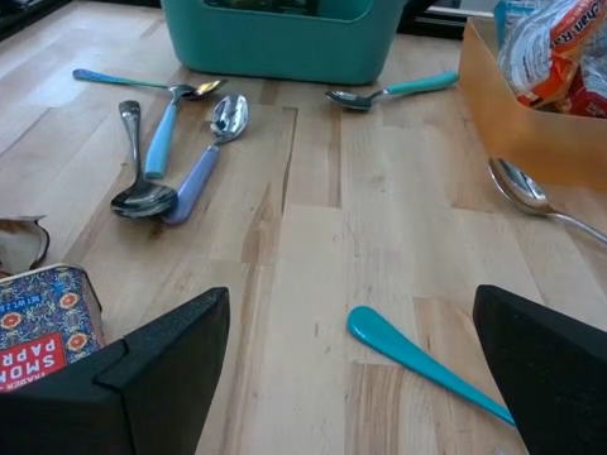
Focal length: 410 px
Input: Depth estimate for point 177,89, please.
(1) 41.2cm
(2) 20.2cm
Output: 1
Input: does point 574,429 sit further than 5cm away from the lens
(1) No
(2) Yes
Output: 2
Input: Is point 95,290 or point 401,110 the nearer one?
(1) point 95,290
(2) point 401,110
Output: 1
